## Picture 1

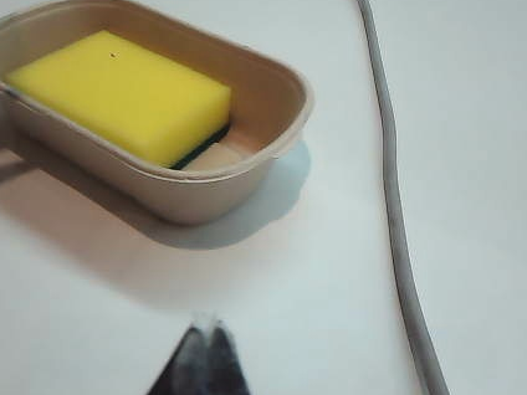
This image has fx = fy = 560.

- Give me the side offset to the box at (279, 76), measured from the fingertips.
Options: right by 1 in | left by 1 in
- right by 1 in
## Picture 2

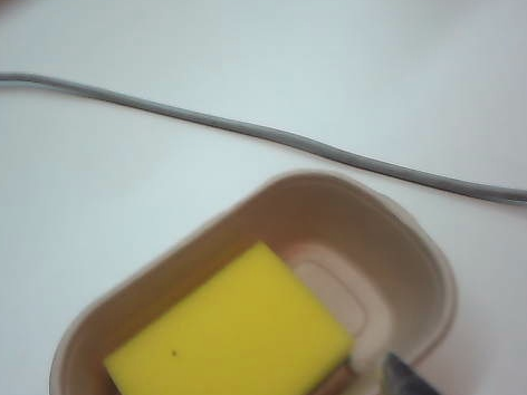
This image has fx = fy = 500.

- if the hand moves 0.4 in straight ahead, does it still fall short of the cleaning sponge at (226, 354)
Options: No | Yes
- Yes
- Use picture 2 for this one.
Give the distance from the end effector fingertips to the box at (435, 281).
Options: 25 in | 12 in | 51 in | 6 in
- 6 in
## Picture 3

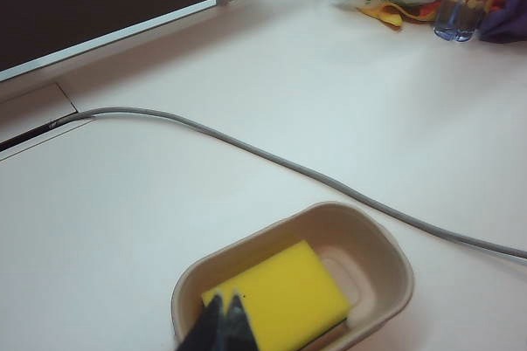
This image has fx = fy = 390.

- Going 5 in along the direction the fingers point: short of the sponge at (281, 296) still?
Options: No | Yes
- No
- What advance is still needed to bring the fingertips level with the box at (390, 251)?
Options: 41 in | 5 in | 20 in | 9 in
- 5 in
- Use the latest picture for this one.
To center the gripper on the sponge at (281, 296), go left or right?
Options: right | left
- right
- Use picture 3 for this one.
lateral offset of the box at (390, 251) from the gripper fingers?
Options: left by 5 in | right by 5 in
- right by 5 in
